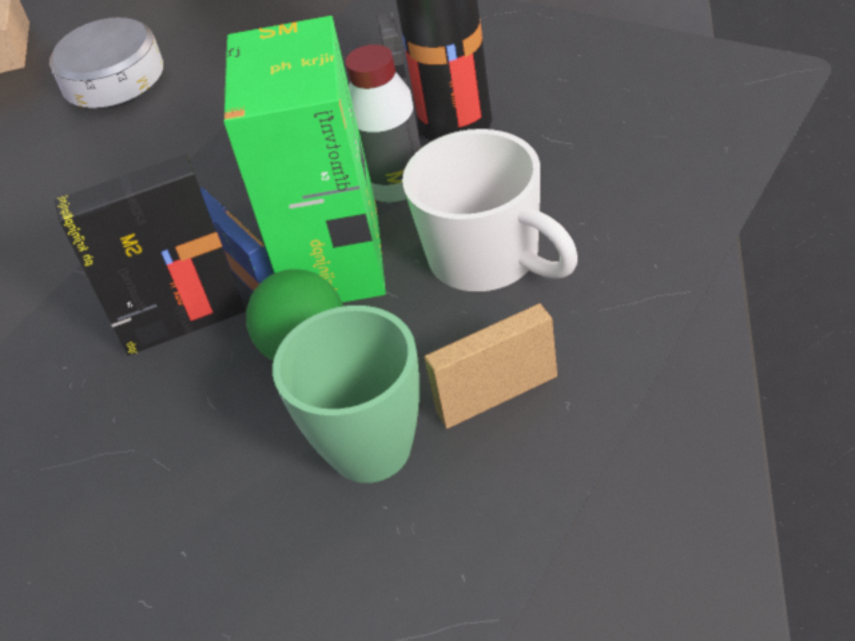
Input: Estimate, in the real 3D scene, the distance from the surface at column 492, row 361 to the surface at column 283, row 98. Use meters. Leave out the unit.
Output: 0.18
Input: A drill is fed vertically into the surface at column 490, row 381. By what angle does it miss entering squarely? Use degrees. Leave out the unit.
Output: 90
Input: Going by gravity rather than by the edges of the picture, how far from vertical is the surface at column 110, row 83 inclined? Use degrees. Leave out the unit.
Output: 1
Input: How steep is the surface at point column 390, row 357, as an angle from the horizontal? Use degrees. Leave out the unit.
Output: 82
